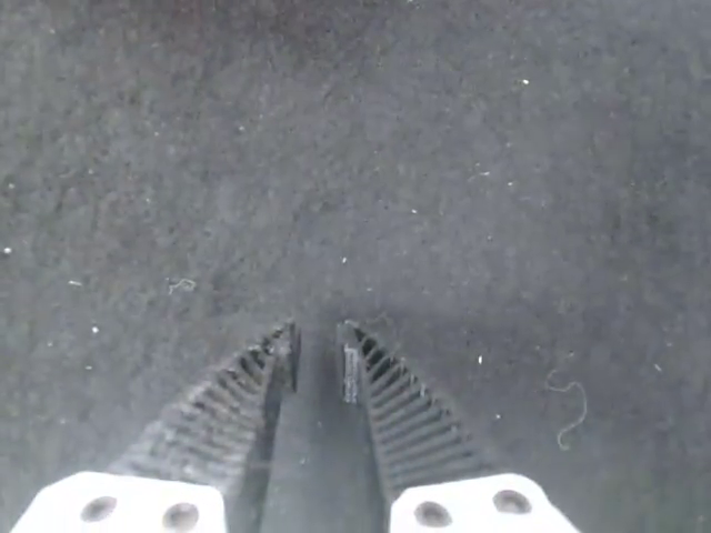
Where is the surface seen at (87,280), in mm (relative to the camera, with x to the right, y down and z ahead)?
(-71, 5, 138)

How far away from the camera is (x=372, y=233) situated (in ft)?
0.46

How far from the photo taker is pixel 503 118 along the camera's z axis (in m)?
0.14

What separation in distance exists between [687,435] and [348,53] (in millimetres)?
142

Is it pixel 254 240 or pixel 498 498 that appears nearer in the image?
pixel 498 498

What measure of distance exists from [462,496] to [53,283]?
0.12m

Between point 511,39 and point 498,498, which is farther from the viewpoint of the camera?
point 511,39

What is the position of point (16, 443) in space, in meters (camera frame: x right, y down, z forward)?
(-0.089, 0.049, 0.134)

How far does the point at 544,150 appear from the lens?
0.14 meters

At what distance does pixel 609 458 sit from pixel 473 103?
104 millimetres

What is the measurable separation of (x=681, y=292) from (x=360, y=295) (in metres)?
0.09

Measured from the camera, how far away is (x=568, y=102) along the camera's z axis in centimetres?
14.4

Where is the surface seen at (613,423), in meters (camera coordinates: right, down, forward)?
(0.072, 0.044, 0.138)

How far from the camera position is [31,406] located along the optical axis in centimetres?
13.5

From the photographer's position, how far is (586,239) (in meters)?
0.14

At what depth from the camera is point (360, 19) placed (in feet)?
0.48

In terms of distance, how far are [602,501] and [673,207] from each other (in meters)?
0.08

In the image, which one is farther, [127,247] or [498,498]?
[127,247]

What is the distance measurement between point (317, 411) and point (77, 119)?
105mm

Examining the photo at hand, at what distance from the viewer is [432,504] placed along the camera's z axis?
7.6 cm

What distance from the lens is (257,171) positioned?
14.1 cm
